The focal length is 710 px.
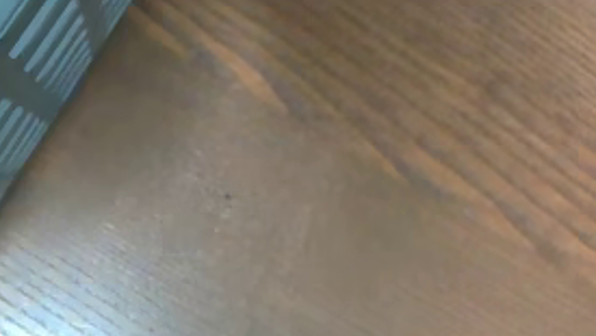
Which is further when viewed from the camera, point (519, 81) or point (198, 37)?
point (519, 81)

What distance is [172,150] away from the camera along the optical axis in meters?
0.377

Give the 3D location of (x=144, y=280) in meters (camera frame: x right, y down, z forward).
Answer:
(-0.080, 0.058, 0.371)

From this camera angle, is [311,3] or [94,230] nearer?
[94,230]

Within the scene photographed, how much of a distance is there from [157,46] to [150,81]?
19mm

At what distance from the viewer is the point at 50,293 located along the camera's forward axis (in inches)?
14.32

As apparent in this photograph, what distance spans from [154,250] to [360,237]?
0.363 feet

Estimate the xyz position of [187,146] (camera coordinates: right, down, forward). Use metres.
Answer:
(-0.059, -0.012, 0.378)

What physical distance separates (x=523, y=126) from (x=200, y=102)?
0.612 ft

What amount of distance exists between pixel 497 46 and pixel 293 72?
12.3 centimetres

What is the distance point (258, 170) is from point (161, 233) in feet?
0.200

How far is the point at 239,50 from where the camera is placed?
0.386 metres

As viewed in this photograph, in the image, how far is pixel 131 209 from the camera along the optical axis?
14.66 inches

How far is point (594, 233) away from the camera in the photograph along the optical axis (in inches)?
16.15

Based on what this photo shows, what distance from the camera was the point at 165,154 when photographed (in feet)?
1.235

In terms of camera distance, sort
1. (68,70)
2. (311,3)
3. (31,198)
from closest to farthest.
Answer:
1. (68,70)
2. (31,198)
3. (311,3)

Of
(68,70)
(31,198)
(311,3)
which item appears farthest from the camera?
(311,3)

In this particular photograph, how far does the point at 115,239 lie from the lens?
0.370 meters

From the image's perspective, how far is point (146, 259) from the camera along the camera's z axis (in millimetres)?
372

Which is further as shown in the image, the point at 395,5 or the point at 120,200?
the point at 395,5

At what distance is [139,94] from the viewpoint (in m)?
0.376

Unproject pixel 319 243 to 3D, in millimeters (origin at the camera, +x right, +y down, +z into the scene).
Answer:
(12, 41, 386)

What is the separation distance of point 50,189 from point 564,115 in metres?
0.292
